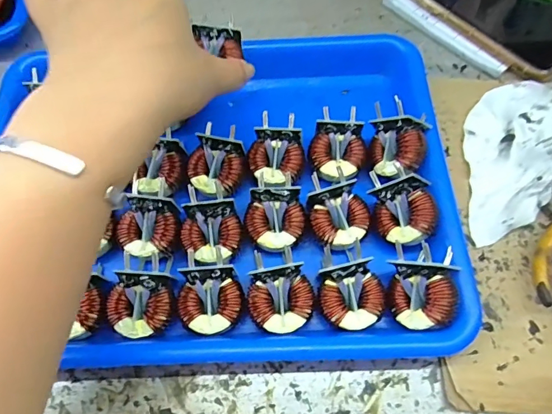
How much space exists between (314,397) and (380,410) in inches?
1.58

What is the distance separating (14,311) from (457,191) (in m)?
0.288

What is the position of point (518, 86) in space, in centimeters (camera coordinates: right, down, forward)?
(19.9, -9.8, 36.1)

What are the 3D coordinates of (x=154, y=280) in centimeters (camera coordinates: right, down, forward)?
(-7.5, 4.5, 27.3)

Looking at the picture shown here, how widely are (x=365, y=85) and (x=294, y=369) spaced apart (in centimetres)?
22.5

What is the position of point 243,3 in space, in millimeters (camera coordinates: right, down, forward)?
(-32, -199, 431)

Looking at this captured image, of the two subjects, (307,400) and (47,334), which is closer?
(47,334)

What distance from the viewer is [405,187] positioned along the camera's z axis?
28.7 cm

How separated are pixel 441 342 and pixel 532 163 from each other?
0.152 m

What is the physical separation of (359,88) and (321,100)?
32 mm

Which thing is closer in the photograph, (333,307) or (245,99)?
(333,307)

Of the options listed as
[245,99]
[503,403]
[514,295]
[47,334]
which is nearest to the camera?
[47,334]

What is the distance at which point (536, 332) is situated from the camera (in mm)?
278

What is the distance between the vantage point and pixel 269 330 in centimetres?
26.7

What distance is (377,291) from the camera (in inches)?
10.72

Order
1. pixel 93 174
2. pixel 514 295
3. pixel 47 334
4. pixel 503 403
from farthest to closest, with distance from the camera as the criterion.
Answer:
pixel 514 295 → pixel 503 403 → pixel 47 334 → pixel 93 174

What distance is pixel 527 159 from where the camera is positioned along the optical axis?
0.318 meters

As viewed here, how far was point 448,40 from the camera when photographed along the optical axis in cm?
39.4

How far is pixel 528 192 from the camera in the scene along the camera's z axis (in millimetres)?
300

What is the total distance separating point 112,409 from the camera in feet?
0.880

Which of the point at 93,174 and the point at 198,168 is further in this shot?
the point at 198,168

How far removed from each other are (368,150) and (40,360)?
242 mm

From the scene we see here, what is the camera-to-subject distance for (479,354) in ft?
0.893
